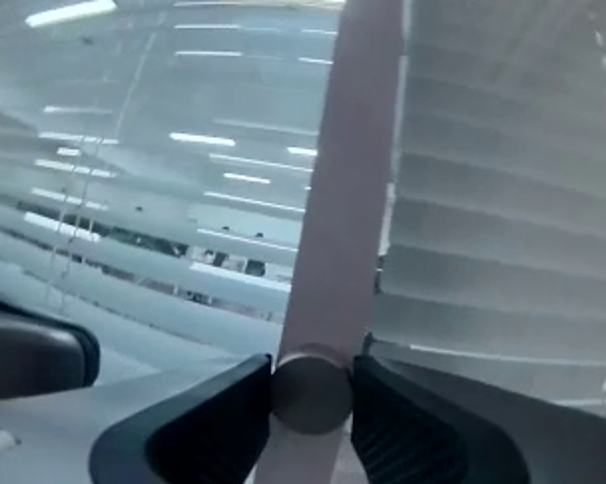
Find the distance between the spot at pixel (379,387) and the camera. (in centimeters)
8.6 centimeters.

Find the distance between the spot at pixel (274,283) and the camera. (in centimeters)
15.9 centimeters.

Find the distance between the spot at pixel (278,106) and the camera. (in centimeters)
16.5 centimeters.

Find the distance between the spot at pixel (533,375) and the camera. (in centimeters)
13.0 centimeters.

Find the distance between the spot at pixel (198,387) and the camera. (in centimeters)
7.8 centimeters.

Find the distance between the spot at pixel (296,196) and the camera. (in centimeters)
16.4 centimeters.

